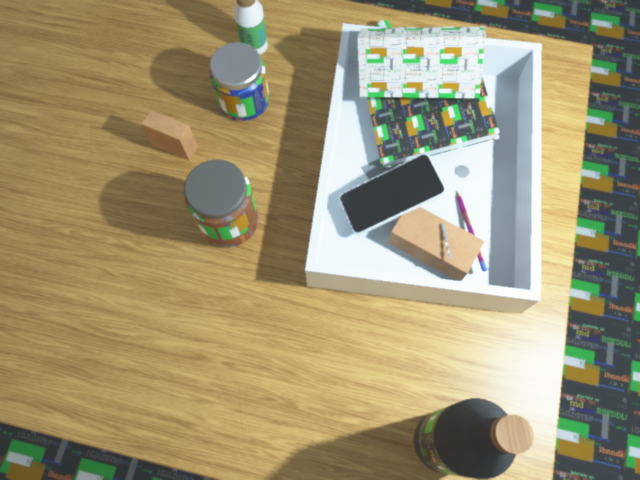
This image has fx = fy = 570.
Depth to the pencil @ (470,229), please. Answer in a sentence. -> The image puts the pencil @ (470,229) at a depth of 32.2in.
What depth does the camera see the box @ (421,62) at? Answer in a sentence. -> The box @ (421,62) lies at roughly 31.5in from the camera.
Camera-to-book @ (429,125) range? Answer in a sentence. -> Along the camera's viewing axis, the book @ (429,125) is 33.4in out.
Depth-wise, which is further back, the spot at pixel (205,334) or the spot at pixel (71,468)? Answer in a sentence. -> Comparing the spot at pixel (71,468) and the spot at pixel (205,334), the more distant object is the spot at pixel (71,468).
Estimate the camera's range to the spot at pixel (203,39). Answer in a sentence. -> The range from the camera to the spot at pixel (203,39) is 38.0in.
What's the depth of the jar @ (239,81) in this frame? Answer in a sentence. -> Relative to the camera, the jar @ (239,81) sits at a depth of 32.3in.
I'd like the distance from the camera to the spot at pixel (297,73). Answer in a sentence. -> From where the picture was taken, the spot at pixel (297,73) is about 37.0in away.
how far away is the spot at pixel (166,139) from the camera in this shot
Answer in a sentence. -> The estimated depth of the spot at pixel (166,139) from the camera is 33.4in.
